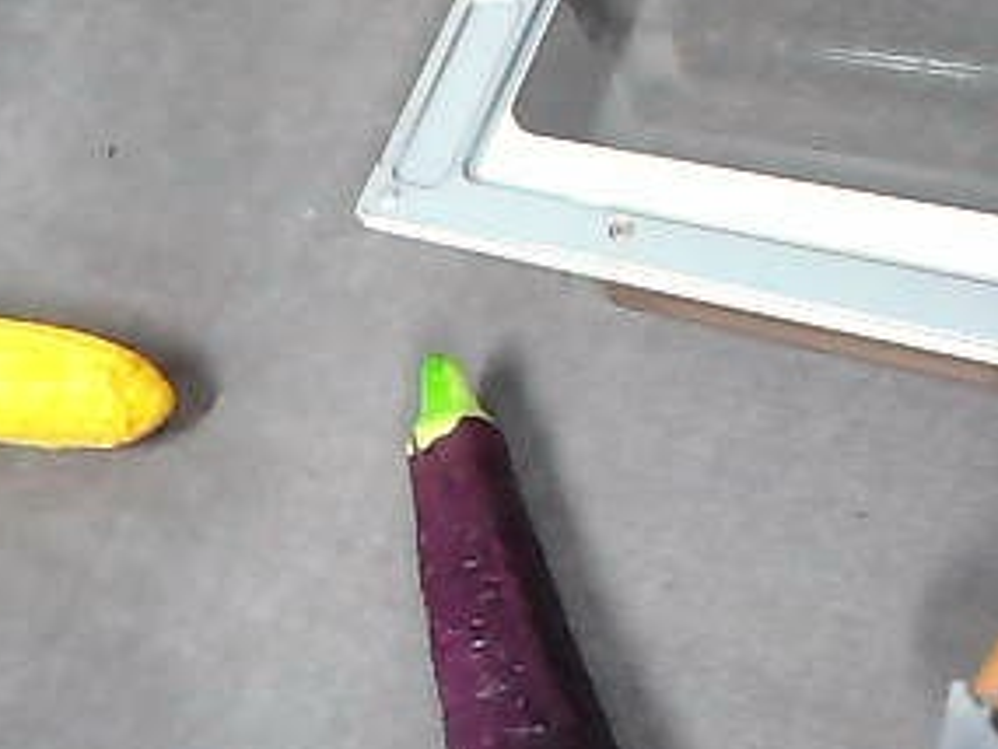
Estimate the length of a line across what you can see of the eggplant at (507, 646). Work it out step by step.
Physical span ≈ 3.7 cm
Edge pixels: (436, 672), (565, 626)
Apparent span = √((565 - 436)² + (672 - 626)²) = 137 px
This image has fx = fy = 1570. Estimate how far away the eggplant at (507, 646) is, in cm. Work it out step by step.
Distance = focal length · physical span / apparent span = 1570 · 3.7 / 137 = 42.4 cm
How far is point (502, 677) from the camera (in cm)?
42.1
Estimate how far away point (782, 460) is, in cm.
45.5
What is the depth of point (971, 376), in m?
0.445
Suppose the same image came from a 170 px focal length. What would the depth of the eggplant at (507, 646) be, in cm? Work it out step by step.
Distance = focal length · physical span / apparent span = 170 · 3.7 / 137 = 4.6 cm
